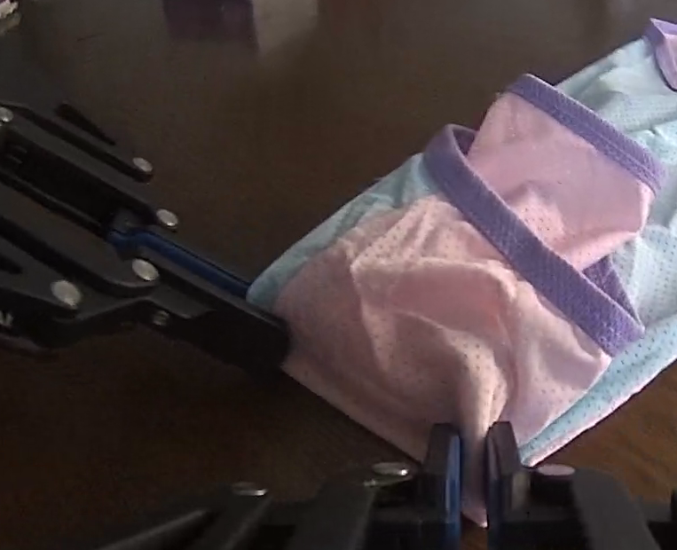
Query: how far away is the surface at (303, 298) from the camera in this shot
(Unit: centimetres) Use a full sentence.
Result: In this image, the depth of the surface at (303, 298) is roughly 18.7 centimetres.
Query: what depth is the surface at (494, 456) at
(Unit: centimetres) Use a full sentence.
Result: In camera coordinates, the surface at (494, 456) has a depth of 11.2 centimetres.
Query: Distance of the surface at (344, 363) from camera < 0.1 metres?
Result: no
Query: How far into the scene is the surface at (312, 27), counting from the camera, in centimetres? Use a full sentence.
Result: Measured from the camera, the surface at (312, 27) is 47.1 centimetres away.
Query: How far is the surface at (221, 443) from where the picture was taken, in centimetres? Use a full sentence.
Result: Measured from the camera, the surface at (221, 443) is 18.7 centimetres away.
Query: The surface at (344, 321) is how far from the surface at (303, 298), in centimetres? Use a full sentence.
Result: The direct distance between the surface at (303, 298) and the surface at (344, 321) works out to 1.5 centimetres.
